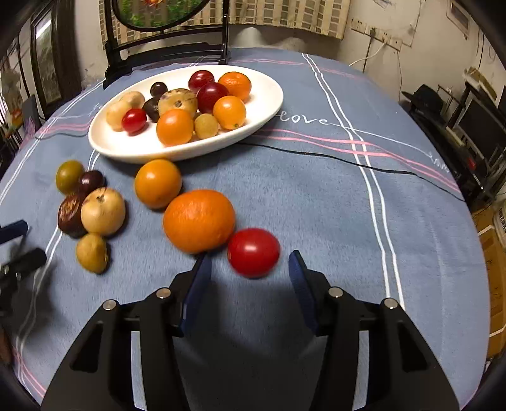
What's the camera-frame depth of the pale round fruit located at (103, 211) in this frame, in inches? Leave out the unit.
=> 4.4
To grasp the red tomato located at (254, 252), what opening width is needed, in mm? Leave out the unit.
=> 31
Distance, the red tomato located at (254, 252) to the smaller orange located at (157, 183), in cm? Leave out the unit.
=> 8.1
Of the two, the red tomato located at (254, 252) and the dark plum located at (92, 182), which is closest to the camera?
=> red tomato
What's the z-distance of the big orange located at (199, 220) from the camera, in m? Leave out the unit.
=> 0.100
